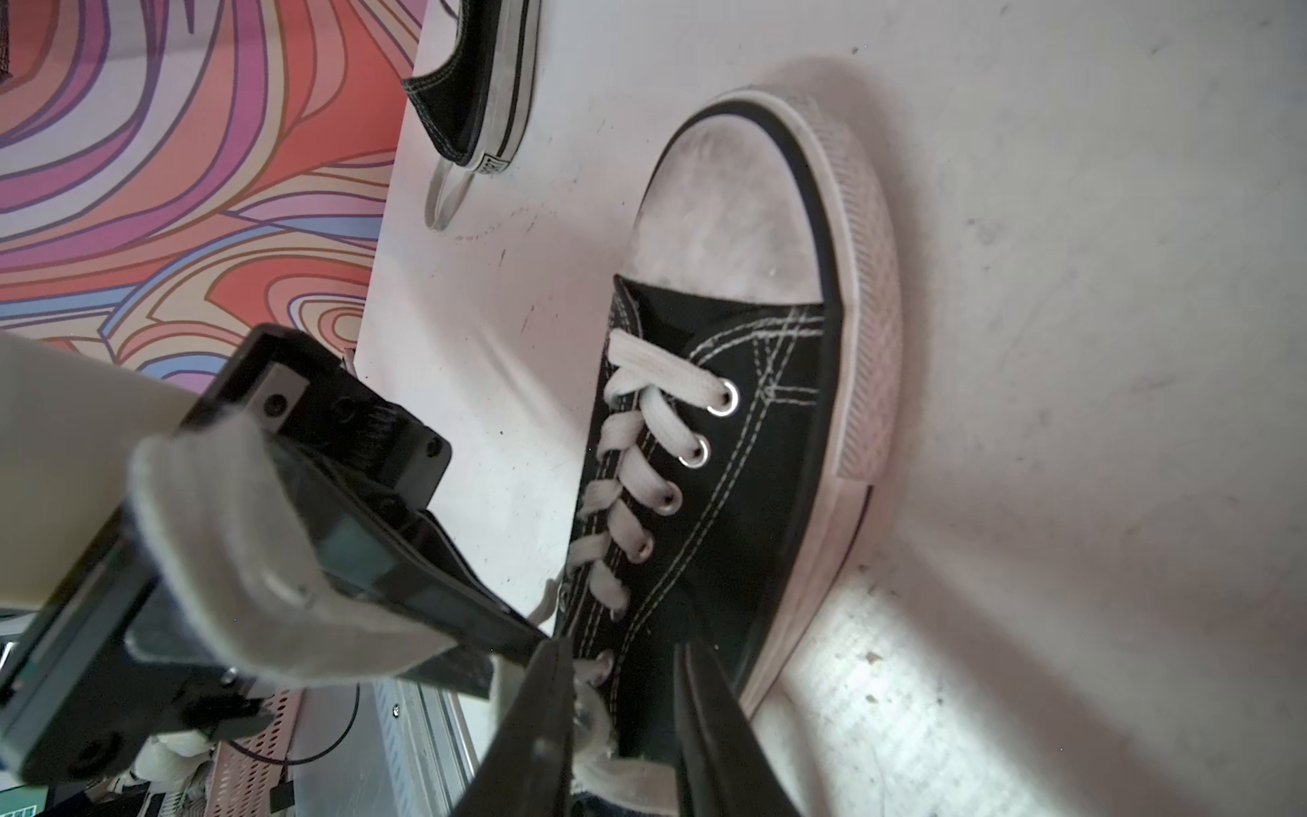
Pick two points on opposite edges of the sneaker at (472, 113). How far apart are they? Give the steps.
Actual span ≈ 6.0 cm
Edge pixels: (415, 108), (526, 118)
Apparent span = √((526 − 415)² + (118 − 108)²) = 111 px
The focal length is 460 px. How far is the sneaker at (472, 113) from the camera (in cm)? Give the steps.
Distance = focal length × actual span ÷ apparent span = 460 × 6.0 ÷ 111 = 24.9 cm
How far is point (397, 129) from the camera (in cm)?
53.4
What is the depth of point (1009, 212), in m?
0.099
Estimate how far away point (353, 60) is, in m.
0.487
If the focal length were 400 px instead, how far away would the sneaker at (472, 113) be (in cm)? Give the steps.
Distance = focal length × actual span ÷ apparent span = 400 × 6.0 ÷ 111 = 21.6 cm
